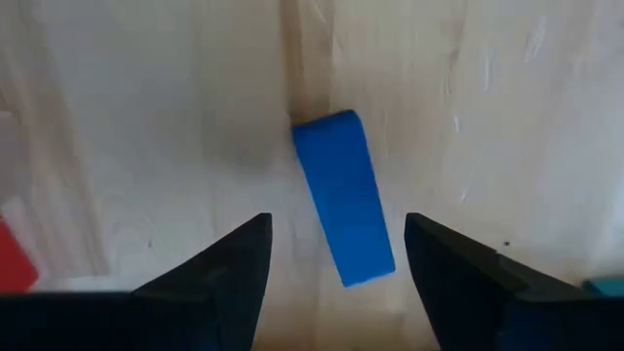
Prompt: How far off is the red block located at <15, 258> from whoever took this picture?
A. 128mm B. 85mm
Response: A

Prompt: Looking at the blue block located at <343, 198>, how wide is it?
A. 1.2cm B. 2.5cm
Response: B

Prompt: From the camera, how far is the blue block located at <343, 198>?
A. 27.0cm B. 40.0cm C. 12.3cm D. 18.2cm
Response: C

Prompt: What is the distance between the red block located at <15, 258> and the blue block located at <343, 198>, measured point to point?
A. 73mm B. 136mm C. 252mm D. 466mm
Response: B

